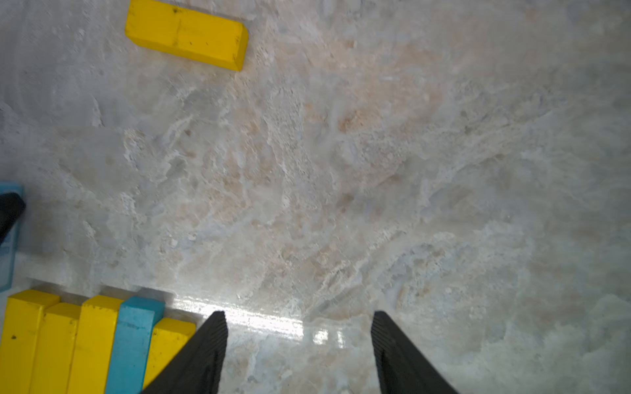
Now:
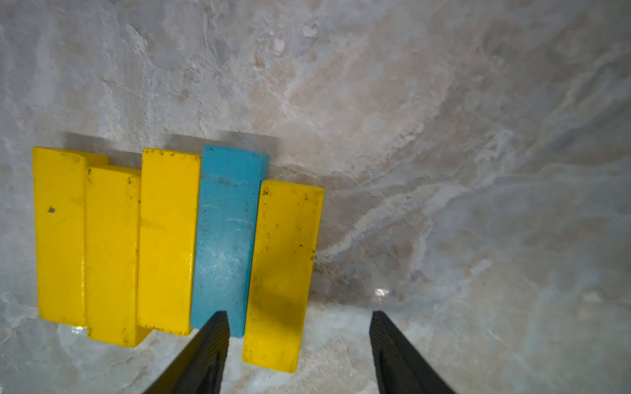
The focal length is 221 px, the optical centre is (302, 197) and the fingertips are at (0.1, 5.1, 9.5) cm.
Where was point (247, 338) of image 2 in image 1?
out of view
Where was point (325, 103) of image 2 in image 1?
[199, 275]
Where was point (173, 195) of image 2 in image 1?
[98, 332]
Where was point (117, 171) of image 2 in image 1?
[64, 316]
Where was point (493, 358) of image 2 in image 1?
out of view
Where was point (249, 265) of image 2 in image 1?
[142, 377]
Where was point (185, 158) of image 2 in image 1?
[108, 311]
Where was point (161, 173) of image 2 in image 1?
[92, 319]
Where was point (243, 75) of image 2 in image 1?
[152, 256]
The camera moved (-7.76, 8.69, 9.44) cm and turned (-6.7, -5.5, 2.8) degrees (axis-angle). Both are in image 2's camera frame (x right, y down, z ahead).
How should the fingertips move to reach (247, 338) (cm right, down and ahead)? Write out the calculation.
In image 1: out of view, so can't triangulate
Estimated depth ~ 11.5 cm
Right of the camera ~ -2.8 cm
Down from the camera ~ 6.8 cm
Offset = (right, down, depth) - fingertips = (-2.8, 6.8, 11.5) - (0.1, 5.1, 9.5) = (-2.9, 1.7, 2.0) cm
Between the fingers? no
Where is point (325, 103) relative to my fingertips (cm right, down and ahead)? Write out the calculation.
In image 1: (199, 275)
Lens distortion: small, but non-square pixels can throw off triangulation
Estimated depth ~ 10.9 cm
Right of the camera ~ 1.2 cm
Down from the camera ~ -4.4 cm
Offset = (right, down, depth) - fingertips = (1.2, -4.4, 10.9) - (0.1, 5.1, 9.5) = (1.1, -9.5, 1.4) cm
Between the fingers? no
